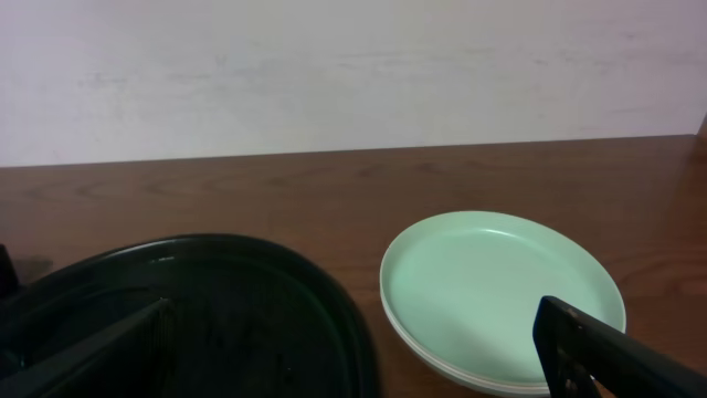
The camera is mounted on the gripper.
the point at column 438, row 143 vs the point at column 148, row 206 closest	the point at column 148, row 206
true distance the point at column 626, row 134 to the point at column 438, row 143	31 cm
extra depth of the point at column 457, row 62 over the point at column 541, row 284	22 cm
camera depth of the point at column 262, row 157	61 cm
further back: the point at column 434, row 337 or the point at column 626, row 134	the point at column 626, row 134
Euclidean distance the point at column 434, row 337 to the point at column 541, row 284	11 cm
